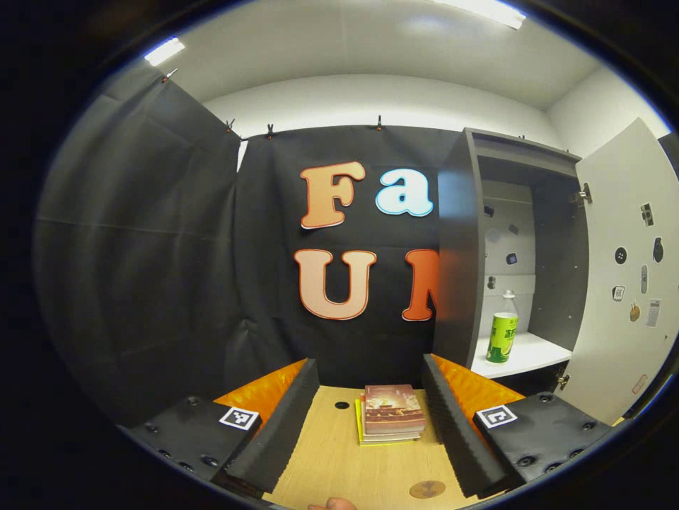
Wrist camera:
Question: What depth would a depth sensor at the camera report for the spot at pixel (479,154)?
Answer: About 41 centimeters from the camera.

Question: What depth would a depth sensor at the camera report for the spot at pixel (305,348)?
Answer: About 92 centimeters from the camera.

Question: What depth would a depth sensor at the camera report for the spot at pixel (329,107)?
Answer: About 110 centimeters from the camera.

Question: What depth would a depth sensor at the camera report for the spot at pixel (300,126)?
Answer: About 110 centimeters from the camera.

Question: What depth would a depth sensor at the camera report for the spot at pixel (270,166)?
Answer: About 103 centimeters from the camera.

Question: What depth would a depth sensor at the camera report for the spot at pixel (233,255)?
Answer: About 92 centimeters from the camera.

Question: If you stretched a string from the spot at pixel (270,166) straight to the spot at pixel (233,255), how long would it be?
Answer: Around 52 centimeters.

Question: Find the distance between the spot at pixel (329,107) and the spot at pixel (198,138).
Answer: roughly 82 centimeters

